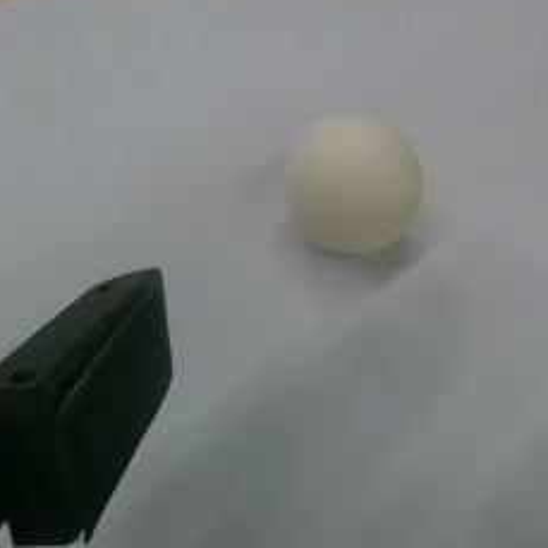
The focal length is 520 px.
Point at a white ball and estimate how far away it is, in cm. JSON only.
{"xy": [355, 183], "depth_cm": 13.4}
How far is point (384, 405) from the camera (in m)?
0.133
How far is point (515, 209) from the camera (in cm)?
17.8
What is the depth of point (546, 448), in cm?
13.1
